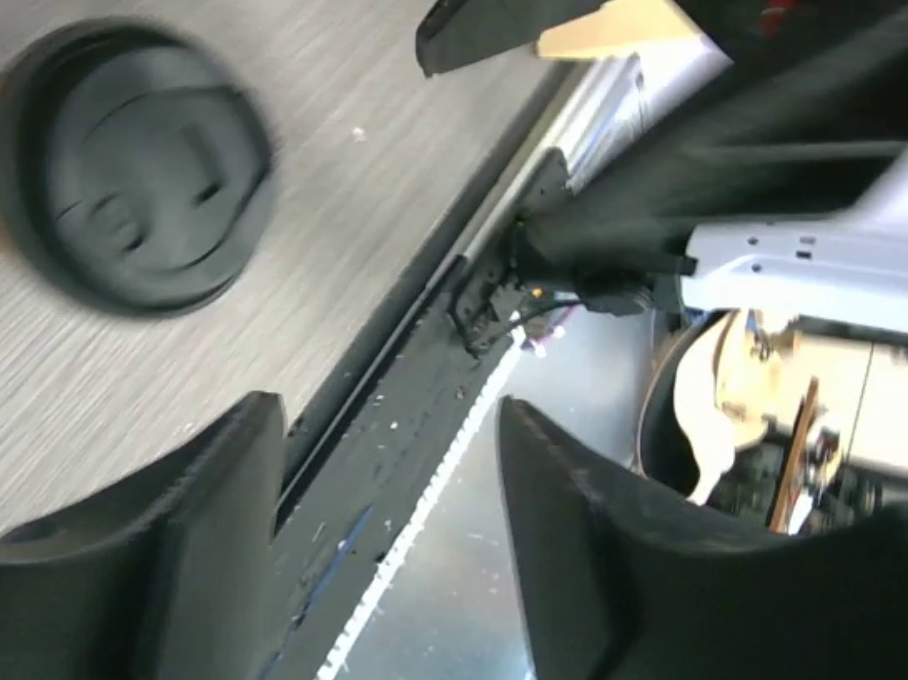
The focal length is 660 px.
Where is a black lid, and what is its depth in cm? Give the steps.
Position in the image: (132, 148)
Edges: (131, 24), (131, 315)
Span in the image = 315 - 24 = 291 px
Actual span ≈ 8.1 cm
Depth = focal length × actual span / span in the image = 660 × 8.1 / 291 = 18.4 cm
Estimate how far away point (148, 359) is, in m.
0.304
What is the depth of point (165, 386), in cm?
31.2
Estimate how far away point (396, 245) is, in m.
0.434
